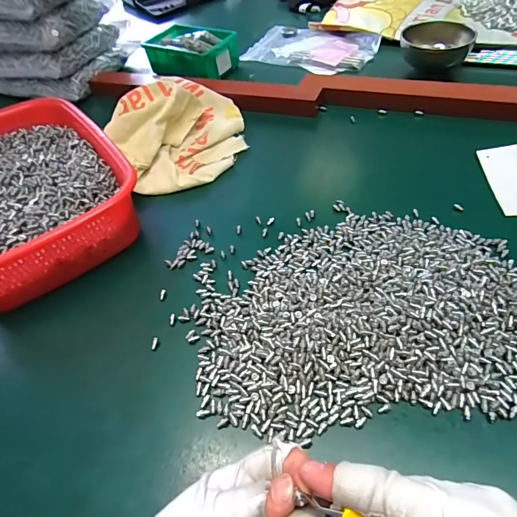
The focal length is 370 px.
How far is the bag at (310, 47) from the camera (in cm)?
67.1
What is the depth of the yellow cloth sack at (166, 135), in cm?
49.0
